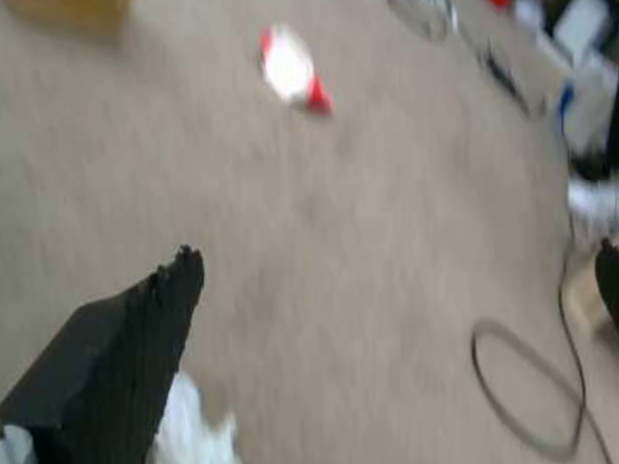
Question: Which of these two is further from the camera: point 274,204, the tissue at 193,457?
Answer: Point 274,204, by depth.

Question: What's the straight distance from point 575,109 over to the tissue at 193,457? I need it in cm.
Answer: Roughly 208.4 centimetres.

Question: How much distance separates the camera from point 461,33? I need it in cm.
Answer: It's about 218.4 centimetres away.

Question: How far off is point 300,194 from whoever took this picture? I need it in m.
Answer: Roughly 0.783 metres from the viewpoint.

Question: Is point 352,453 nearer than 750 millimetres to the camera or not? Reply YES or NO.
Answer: YES.

